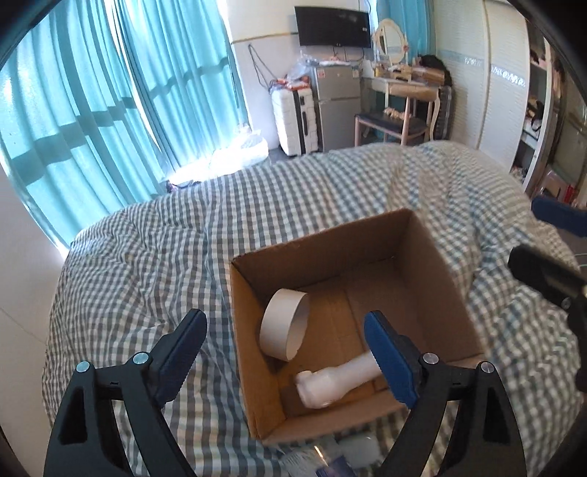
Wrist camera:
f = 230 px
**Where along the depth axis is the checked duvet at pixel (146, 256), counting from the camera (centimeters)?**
39.5 centimeters

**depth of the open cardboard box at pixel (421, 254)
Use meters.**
0.226 meters

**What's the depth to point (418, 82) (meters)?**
1.387 meters

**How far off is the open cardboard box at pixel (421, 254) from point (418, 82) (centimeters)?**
226.2 centimeters

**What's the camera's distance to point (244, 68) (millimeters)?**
1446 millimeters

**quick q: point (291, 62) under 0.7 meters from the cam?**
No

